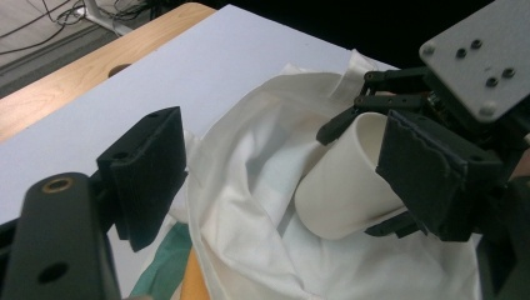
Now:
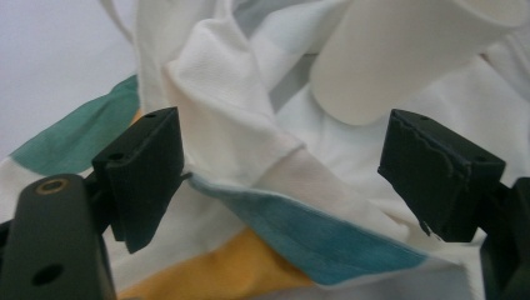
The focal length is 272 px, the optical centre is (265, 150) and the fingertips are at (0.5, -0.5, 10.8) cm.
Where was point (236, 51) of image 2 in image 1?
[255, 216]
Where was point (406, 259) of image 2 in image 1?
out of view
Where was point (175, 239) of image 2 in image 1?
out of view
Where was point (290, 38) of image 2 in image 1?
[286, 183]
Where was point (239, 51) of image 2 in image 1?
[257, 216]
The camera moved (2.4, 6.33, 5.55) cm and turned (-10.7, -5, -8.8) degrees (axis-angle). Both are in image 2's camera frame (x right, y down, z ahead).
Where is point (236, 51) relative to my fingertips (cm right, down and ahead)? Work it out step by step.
Match in image 1: (255, 216)
Lens distortion: small
Without the rotation = (255, 216) rotated by (10.7, 5, 8.8) degrees = (273, 164)
Disparity in y = 164 - 51 = 113 px
Pixels from centre = 164 - 150 = 14 px
Depth = (focal length × move down - pixels from centre × move ahead) / disparity = (272 × 6.33 - 14 × 5.55) / 113 = (1721.76 - 77.7) / 113 = 1644.06 / 113 = 14.5 cm
Right of the camera = (x - centre x) × depth / focal length = (236 - 265) × 14.5 / 272 = -1.5 cm
Down from the camera = (y - centre y) × depth / focal length = (51 - 150) × 14.5 / 272 = -5.3 cm
Offset = (right, down, depth) - fingertips = (-1.5, -5.3, 14.5) - (0.5, -0.5, 10.8) = (-2.0, -4.8, 3.7) cm
Between the fingers? no
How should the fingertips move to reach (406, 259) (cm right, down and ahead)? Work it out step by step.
Match in image 1: out of view, so can't triangulate
Estimated depth ≈ 10.6 cm
Right of the camera = (x - centre x) × depth / focal length = (406 - 265) × 10.6 / 272 = 5.5 cm
Down from the camera = (y - centre y) × depth / focal length = (259 - 150) × 10.6 / 272 = 4.2 cm
Offset = (right, down, depth) - fingertips = (5.5, 4.2, 10.6) - (0.5, -0.5, 10.8) = (5.0, 4.7, -0.2) cm
Between the fingers? no
